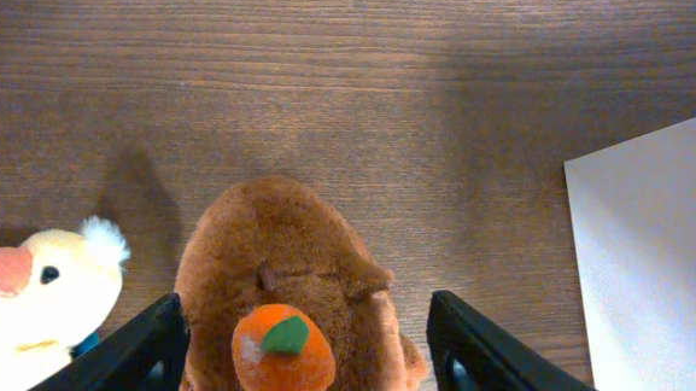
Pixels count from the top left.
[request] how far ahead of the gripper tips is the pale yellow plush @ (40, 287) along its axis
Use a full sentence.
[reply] The approach-axis offset between the TCP and the pale yellow plush @ (40, 287) is 5.0 centimeters.
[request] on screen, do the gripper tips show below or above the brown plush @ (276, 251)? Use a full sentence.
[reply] The gripper tips appear below the brown plush @ (276, 251) in the photo.
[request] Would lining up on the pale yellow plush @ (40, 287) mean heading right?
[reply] No.
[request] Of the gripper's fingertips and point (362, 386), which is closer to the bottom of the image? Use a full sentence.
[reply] Point (362, 386) is nearer the bottom of the image than the gripper's fingertips.
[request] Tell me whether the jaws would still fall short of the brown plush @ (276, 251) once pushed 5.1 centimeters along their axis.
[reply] No.
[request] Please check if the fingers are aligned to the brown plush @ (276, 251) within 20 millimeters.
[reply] Yes.
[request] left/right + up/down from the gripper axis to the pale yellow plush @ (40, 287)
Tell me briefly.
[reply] The gripper should go 10.9 centimeters left and 3.8 centimeters down.
